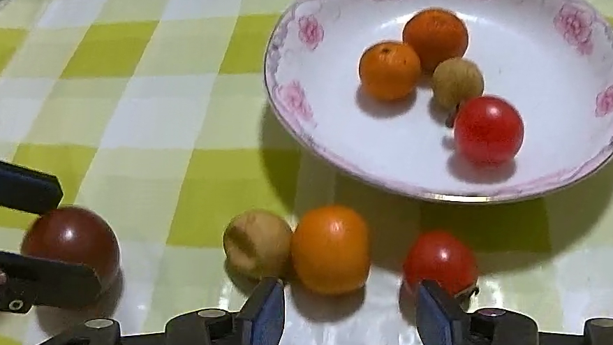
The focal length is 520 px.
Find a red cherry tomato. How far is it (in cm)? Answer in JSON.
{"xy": [440, 260], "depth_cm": 18.0}
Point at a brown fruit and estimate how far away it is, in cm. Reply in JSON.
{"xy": [256, 242], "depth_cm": 19.1}
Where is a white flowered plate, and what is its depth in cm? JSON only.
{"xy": [555, 92], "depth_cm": 25.1}
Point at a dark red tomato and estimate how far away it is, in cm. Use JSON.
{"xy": [73, 239], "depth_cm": 17.4}
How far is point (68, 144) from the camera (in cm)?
25.4
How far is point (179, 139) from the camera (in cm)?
25.4
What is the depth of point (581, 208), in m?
0.22
